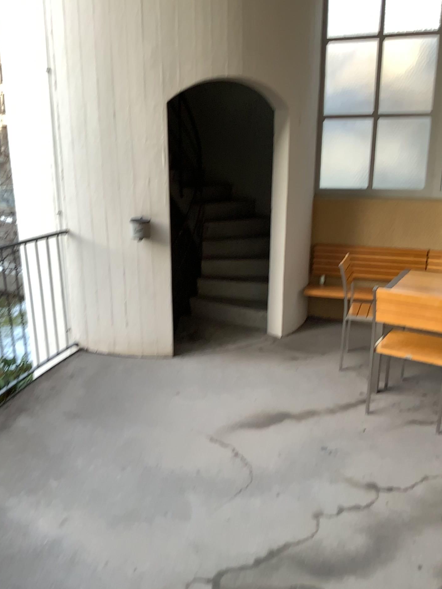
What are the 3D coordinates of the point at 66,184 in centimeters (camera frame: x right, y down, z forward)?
(-122, -87, 391)

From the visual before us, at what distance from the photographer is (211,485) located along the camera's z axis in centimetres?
251

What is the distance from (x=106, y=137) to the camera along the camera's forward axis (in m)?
3.70

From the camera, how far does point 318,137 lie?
4.70 m

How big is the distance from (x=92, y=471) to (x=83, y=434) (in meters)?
0.39

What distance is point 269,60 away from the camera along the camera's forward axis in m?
3.85

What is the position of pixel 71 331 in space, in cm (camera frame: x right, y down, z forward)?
(-130, 32, 429)

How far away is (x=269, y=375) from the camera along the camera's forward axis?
380 centimetres

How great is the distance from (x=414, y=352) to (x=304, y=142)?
2274 mm

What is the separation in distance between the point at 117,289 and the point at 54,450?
1533 mm

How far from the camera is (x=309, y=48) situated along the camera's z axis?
4242 millimetres

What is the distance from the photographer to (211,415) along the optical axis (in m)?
3.20

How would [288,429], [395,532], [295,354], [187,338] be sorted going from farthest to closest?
[187,338]
[295,354]
[288,429]
[395,532]

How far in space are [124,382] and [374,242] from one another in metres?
2.76

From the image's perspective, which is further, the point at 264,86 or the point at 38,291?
the point at 38,291

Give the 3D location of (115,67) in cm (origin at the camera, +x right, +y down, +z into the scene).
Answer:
(-76, -164, 356)

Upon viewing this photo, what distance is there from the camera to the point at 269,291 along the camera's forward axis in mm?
4603

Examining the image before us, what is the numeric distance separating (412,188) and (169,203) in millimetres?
2459

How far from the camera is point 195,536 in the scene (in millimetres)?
2161

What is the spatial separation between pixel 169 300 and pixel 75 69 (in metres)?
1.87

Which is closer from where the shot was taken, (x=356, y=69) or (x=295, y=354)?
(x=295, y=354)

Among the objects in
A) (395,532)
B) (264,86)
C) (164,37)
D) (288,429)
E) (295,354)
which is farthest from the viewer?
(295,354)

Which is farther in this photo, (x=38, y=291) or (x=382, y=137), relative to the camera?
(x=382, y=137)
